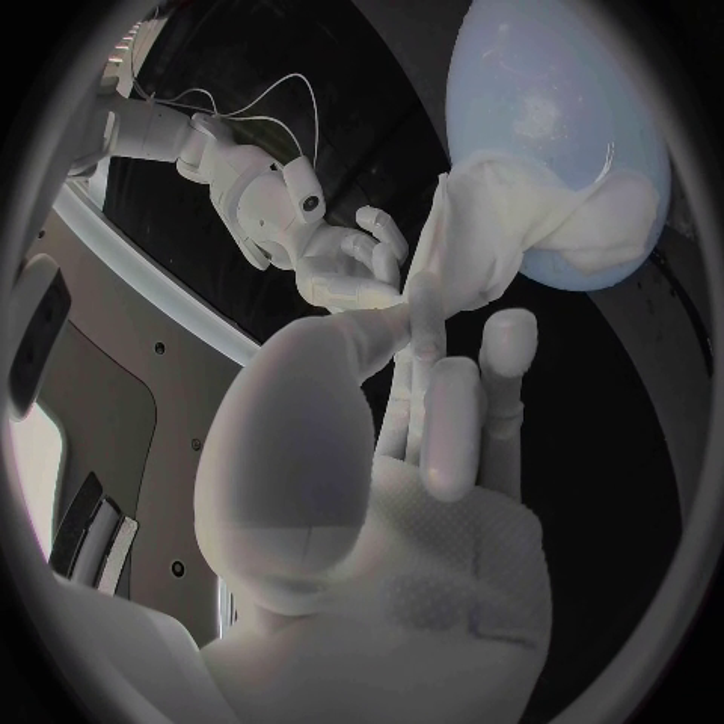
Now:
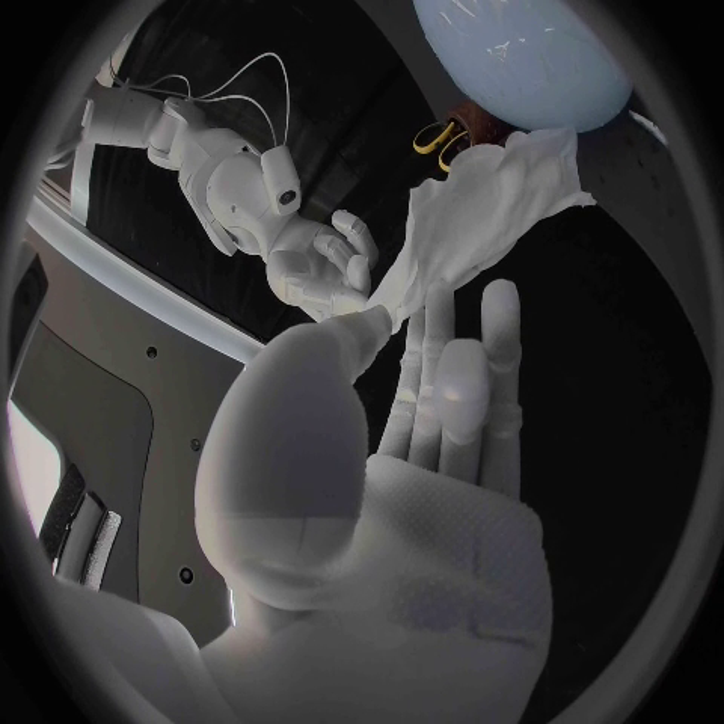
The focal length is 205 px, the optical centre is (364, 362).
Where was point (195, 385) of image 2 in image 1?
[198, 384]
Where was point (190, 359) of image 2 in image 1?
[195, 358]
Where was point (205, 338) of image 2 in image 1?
[212, 338]
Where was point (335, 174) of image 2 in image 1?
[352, 197]
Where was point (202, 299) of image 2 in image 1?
[211, 299]
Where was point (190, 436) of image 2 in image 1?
[192, 435]
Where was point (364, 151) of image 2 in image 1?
[382, 178]
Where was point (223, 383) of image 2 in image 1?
[224, 384]
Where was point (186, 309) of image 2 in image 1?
[194, 308]
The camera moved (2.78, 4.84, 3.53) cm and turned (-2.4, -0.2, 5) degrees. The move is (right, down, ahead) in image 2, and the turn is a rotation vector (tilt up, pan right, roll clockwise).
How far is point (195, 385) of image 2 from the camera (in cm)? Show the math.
Match in image 1: (198, 384)
Lens distortion: too large to triangulate
Estimated depth ≈ 113.6 cm
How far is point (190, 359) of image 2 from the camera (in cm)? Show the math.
Match in image 1: (195, 358)
Lens distortion: too large to triangulate
Estimated depth ≈ 115.7 cm
